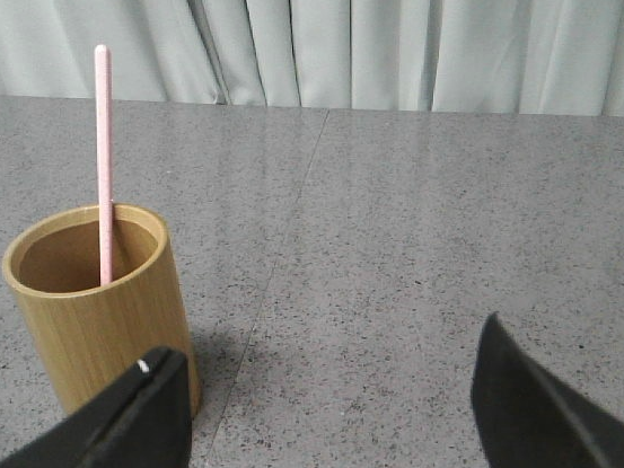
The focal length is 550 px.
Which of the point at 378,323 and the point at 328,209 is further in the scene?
the point at 328,209

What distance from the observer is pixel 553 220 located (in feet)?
1.728

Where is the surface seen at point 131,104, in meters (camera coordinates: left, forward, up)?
(0.257, 0.796, 0.185)

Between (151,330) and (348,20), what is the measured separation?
20.98 inches

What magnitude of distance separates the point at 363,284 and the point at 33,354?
0.253 m

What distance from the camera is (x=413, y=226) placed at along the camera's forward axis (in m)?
0.527

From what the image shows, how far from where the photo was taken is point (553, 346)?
1.304ft

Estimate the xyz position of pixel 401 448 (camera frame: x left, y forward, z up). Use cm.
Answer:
(-5.3, 33.5, -12.8)

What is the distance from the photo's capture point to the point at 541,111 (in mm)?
723

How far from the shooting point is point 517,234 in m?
0.511

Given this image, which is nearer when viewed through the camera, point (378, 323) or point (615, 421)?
point (615, 421)

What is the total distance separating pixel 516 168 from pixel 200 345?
0.398 meters

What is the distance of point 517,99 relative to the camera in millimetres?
725

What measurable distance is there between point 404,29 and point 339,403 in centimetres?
51.1

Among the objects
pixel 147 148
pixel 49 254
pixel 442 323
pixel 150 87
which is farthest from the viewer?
pixel 150 87

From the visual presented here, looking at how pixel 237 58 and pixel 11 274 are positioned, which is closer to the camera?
pixel 11 274

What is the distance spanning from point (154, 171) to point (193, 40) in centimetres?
21.0

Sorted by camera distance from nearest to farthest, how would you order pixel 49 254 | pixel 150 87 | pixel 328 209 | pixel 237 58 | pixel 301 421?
pixel 49 254, pixel 301 421, pixel 328 209, pixel 237 58, pixel 150 87

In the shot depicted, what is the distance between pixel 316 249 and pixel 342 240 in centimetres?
2.7

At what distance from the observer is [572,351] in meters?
0.394

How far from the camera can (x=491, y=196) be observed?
0.566 metres

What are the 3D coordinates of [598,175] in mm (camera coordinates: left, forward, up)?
(-305, 594, 63)

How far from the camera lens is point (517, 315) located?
0.425m
